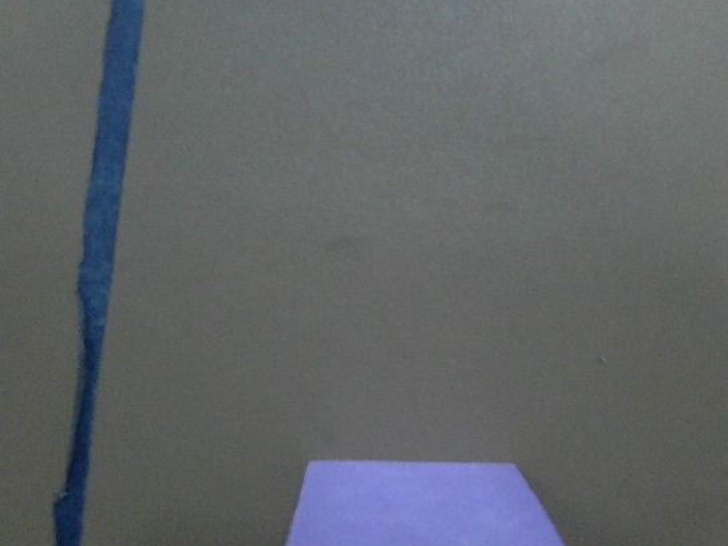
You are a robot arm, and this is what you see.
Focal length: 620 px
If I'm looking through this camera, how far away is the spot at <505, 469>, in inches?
7.0

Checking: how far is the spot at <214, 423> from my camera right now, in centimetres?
18.3

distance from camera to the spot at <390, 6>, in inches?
6.9

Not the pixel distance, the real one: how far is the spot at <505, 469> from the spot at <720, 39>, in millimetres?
139

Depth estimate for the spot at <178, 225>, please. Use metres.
0.180

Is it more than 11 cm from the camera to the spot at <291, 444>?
Yes.

